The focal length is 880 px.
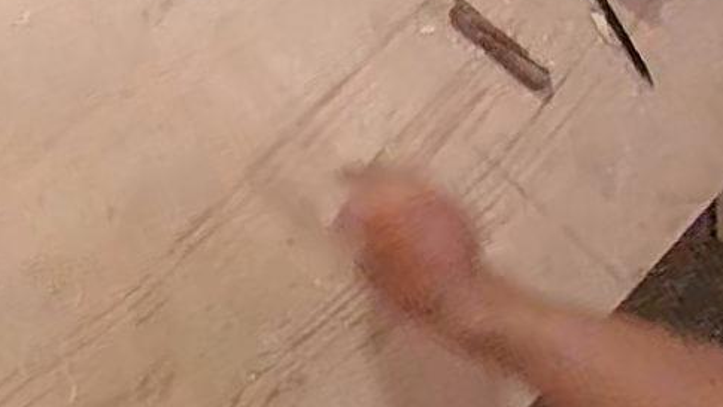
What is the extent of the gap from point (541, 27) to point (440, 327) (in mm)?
323

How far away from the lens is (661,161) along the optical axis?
2.462 feet

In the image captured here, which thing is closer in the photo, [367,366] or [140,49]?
[367,366]

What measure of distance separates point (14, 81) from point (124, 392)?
27.1cm

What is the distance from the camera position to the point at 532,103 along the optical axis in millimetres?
753

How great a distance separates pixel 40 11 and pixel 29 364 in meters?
0.292

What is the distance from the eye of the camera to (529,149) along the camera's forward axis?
0.747 meters

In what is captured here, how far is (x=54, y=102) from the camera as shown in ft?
2.359

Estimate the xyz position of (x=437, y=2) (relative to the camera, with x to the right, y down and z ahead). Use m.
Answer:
(0.066, -0.176, 0.781)

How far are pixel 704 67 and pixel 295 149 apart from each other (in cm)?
36.6

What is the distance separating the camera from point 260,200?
70.7 centimetres

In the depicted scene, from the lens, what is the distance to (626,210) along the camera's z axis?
73.9 cm

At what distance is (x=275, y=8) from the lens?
2.500ft

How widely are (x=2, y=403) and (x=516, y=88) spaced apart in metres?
0.479

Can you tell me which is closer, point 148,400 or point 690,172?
point 148,400

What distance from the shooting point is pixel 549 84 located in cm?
75.4

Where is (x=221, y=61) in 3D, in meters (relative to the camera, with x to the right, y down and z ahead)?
(-0.117, -0.118, 0.741)

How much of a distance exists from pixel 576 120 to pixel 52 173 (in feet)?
1.428

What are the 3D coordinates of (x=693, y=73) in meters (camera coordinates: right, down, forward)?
(0.289, -0.113, 0.777)

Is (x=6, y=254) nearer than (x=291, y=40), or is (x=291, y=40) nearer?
(x=6, y=254)

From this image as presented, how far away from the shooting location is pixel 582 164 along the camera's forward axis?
748 mm
